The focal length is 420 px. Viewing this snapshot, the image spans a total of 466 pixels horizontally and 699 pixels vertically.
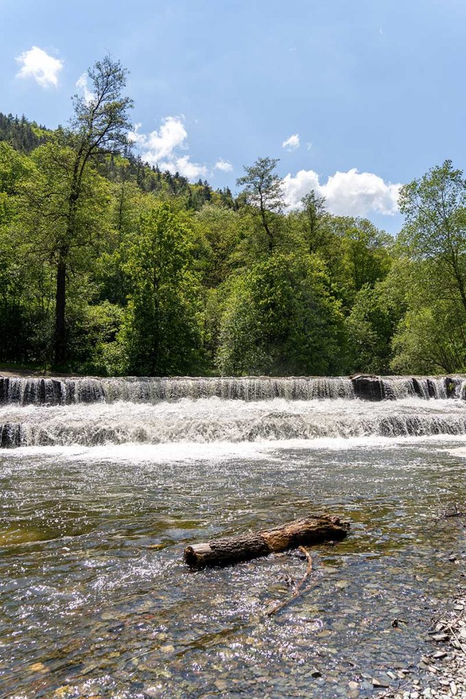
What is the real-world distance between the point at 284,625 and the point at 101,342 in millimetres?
25283

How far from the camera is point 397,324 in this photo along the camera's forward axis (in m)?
38.8

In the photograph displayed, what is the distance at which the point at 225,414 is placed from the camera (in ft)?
49.2

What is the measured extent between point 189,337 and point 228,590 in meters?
22.8

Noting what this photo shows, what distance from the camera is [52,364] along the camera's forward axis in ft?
79.6

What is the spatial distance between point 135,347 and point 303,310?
11.1 metres

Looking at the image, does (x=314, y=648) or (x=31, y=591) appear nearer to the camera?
(x=314, y=648)

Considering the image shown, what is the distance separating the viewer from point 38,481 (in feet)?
26.9

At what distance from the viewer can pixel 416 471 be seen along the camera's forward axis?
8.83 meters

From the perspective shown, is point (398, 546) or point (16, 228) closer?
point (398, 546)

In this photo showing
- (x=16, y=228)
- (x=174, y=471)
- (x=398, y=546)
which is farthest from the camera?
(x=16, y=228)

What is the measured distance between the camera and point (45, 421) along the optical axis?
13484 millimetres

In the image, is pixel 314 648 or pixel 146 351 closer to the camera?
pixel 314 648

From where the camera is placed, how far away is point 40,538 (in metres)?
5.24

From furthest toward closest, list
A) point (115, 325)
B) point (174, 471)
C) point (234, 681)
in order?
point (115, 325), point (174, 471), point (234, 681)

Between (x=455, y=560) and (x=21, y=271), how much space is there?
26940mm

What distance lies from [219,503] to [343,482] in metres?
2.61

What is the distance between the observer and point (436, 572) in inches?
164

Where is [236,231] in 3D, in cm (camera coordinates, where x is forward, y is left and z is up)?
(5012, -36, 1399)

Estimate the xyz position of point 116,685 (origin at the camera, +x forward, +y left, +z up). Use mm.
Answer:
(2688, 737, -2132)

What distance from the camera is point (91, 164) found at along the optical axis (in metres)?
25.9

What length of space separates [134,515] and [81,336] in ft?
73.1

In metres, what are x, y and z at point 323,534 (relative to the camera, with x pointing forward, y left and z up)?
(5.02, -1.07, -2.20)
